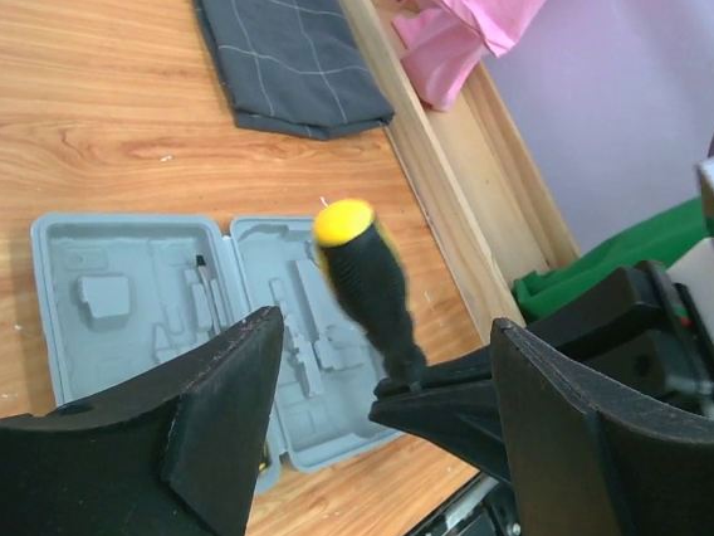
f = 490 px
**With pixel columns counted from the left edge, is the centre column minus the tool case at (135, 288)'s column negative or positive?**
positive

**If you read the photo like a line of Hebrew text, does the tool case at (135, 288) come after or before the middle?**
after

